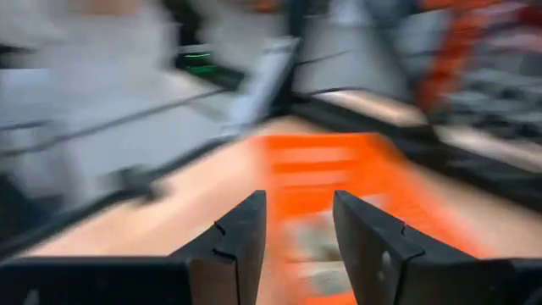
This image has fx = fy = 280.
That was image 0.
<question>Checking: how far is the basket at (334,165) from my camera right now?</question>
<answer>about 25.3 centimetres</answer>
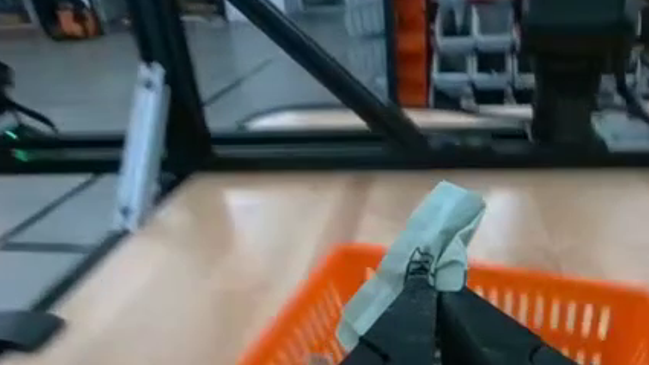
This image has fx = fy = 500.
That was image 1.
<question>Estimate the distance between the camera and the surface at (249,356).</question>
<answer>about 19.0 centimetres</answer>
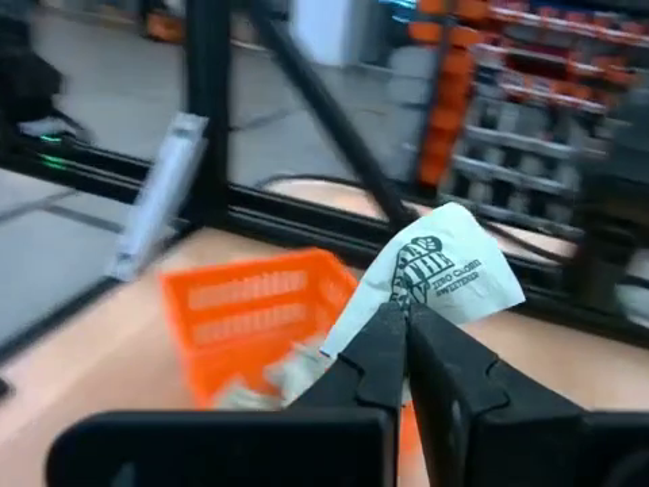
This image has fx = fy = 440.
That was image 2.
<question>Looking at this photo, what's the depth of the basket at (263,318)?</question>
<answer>about 29.3 centimetres</answer>
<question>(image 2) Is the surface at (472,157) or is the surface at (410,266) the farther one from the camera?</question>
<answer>the surface at (472,157)</answer>
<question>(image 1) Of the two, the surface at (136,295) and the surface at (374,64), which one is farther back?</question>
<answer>the surface at (374,64)</answer>
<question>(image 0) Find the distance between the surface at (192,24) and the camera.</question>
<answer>about 46.5 centimetres</answer>
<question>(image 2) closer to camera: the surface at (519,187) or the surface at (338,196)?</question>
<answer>the surface at (338,196)</answer>
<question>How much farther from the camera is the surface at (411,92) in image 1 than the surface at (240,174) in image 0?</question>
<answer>200.3 centimetres</answer>
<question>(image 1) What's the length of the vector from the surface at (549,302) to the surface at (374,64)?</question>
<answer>about 223.5 centimetres</answer>
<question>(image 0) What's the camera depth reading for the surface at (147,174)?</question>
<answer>about 26.1 centimetres</answer>
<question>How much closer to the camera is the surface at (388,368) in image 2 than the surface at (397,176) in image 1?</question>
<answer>38.3 centimetres</answer>
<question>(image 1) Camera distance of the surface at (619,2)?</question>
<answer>about 35.3 centimetres</answer>
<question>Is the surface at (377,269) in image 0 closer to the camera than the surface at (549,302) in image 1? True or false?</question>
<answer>true</answer>
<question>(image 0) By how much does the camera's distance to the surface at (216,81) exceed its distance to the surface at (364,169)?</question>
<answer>about 22.1 centimetres</answer>
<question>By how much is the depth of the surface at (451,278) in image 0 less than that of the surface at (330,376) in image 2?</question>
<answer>2.2 centimetres</answer>
